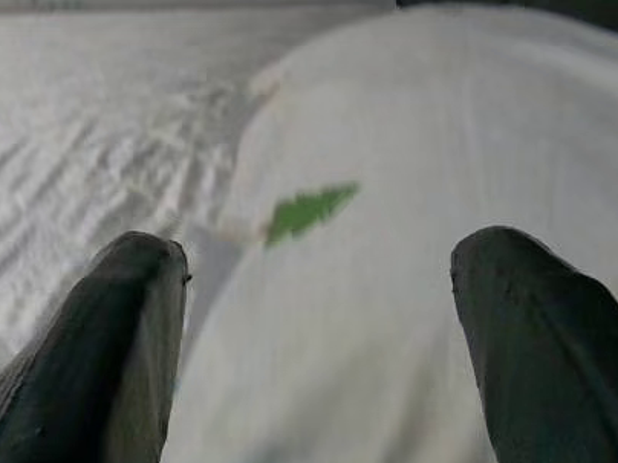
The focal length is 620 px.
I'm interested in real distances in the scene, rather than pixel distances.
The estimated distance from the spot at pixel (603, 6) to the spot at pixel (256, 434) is 50 centimetres.
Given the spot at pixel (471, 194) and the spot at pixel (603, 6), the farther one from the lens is the spot at pixel (603, 6).
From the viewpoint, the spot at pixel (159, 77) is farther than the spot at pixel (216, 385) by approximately 69 centimetres.
